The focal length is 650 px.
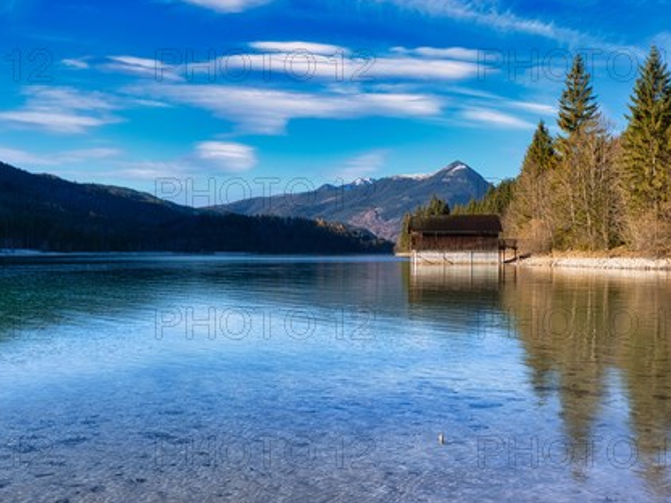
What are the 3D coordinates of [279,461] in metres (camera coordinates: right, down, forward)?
(-0.75, 2.83, 8.81)

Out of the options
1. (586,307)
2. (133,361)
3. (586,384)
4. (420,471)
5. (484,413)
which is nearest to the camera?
(420,471)

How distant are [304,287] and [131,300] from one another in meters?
13.6

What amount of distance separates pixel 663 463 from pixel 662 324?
51.7ft

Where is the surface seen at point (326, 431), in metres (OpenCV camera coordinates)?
(-0.15, 2.83, 10.33)

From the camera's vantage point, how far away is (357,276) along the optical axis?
63109 mm

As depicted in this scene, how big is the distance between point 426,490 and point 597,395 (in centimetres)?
611

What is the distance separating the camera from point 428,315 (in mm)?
27287

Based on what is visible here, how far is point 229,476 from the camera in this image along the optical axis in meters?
8.20

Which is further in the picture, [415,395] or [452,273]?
[452,273]

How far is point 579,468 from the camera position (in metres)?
8.55

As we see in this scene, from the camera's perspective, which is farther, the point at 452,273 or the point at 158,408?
the point at 452,273

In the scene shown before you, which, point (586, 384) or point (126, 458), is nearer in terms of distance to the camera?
point (126, 458)

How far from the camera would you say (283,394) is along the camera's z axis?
12.9 meters

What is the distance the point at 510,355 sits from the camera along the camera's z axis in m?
17.2

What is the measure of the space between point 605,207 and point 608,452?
2892 inches

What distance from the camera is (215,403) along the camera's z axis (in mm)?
12136

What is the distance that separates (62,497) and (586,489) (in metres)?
6.07

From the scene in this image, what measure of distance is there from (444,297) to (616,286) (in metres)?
13.9

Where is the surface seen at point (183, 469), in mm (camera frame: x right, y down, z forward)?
(-1974, 2823, 8423)

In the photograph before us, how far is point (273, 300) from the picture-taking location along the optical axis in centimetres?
3428

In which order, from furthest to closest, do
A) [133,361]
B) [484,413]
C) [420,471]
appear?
[133,361], [484,413], [420,471]

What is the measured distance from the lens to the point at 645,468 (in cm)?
852
